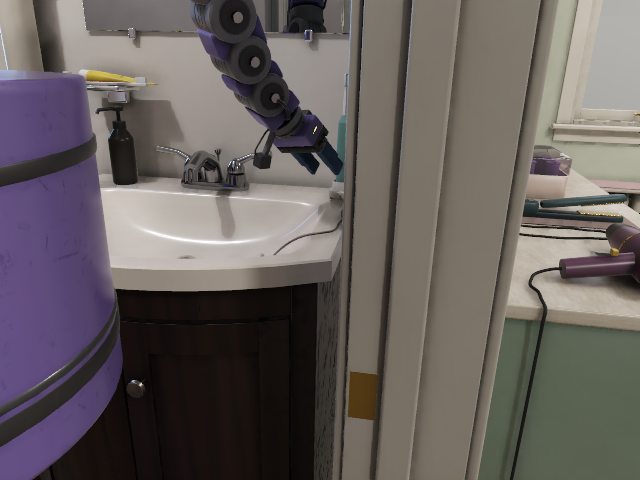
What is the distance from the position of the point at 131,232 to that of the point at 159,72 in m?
0.37

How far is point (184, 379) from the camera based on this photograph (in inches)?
31.05

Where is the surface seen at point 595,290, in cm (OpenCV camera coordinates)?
(47.5, 8.7, 84.4)

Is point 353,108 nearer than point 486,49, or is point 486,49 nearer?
point 486,49

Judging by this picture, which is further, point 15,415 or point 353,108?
point 353,108

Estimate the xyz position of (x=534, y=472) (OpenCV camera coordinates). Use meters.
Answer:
(0.395, 0.428, 0.902)

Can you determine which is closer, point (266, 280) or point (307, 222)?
point (266, 280)

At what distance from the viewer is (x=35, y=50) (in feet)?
3.58

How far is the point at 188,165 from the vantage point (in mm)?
977

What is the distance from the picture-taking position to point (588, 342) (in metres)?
0.80

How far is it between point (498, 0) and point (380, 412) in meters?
0.41

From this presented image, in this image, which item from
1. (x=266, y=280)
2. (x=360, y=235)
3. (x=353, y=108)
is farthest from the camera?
(x=266, y=280)

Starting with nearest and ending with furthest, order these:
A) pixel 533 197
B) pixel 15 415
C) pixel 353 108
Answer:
1. pixel 15 415
2. pixel 353 108
3. pixel 533 197

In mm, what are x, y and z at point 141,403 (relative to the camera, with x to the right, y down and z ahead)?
(-293, 268, 802)

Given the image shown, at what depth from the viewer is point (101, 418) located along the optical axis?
2.764ft

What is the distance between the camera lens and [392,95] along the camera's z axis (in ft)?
1.41

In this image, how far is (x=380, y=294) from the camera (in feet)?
1.63

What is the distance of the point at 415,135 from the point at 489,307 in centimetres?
18.5

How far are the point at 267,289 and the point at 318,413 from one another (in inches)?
11.10

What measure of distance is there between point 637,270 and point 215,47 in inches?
30.80

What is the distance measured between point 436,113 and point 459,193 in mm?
77

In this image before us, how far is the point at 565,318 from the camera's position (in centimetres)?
78.2

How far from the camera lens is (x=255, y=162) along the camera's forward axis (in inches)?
34.08
